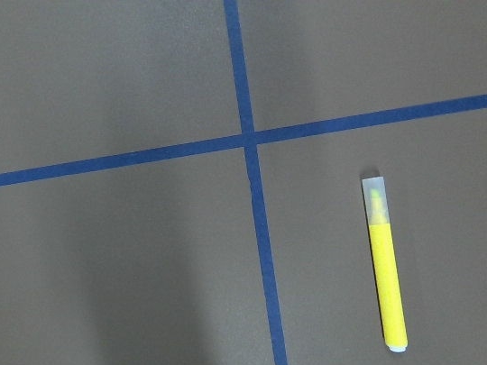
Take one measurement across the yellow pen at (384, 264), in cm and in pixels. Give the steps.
Real size ~ 13.3 cm
Endpoints: (372, 177), (397, 351)
Size in pixels = sqrt((397 - 372)**2 + (351 - 177)**2) = 176 px
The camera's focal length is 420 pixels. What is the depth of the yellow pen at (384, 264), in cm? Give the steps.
Distance from the camera = focal length * real size / size in pixels = 420 * 13.3 / 176 = 31.7 cm
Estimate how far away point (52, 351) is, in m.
0.349
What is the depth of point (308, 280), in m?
0.329
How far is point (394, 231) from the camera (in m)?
0.322
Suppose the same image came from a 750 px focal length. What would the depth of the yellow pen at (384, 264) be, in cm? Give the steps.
Distance from the camera = focal length * real size / size in pixels = 750 * 13.3 / 176 = 56.7 cm
